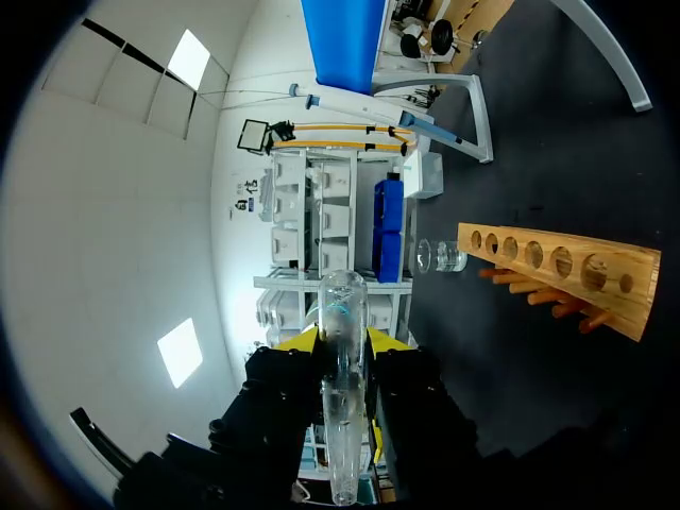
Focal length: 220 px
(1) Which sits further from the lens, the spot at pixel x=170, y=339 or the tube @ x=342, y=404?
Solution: The spot at pixel x=170, y=339 is the more distant one.
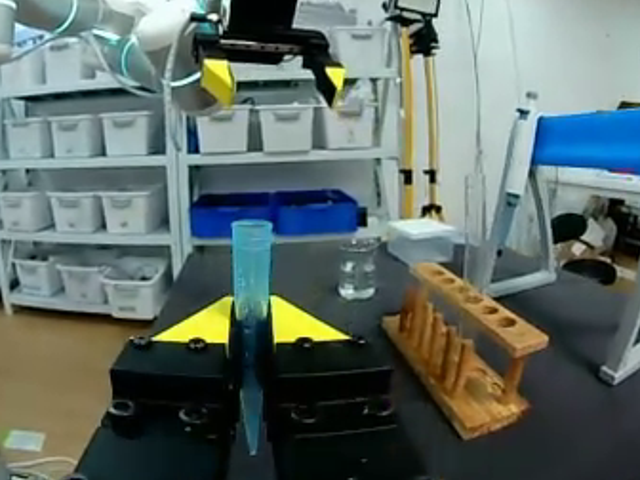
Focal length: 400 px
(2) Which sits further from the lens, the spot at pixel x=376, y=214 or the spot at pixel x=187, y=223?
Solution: The spot at pixel x=376, y=214 is the more distant one.
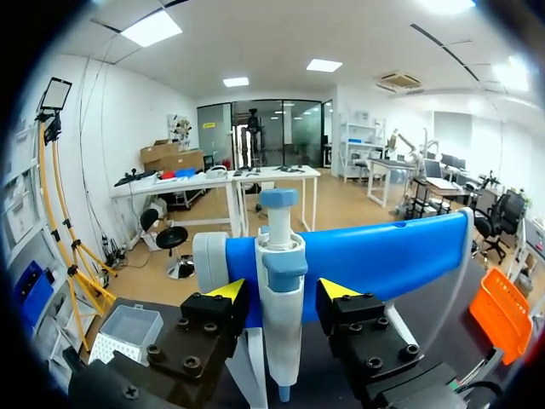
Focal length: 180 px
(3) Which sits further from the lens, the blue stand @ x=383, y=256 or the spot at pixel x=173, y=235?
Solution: The spot at pixel x=173, y=235 is the more distant one.
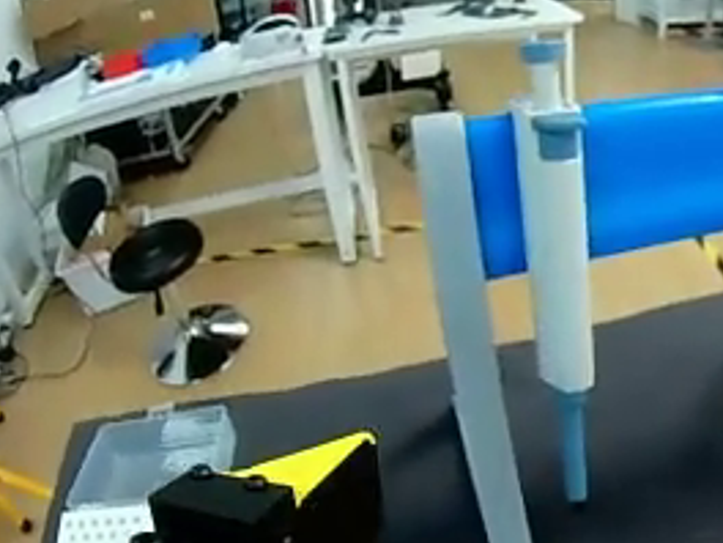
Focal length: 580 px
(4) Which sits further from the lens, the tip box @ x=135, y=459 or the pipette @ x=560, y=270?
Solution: The tip box is the more distant one.
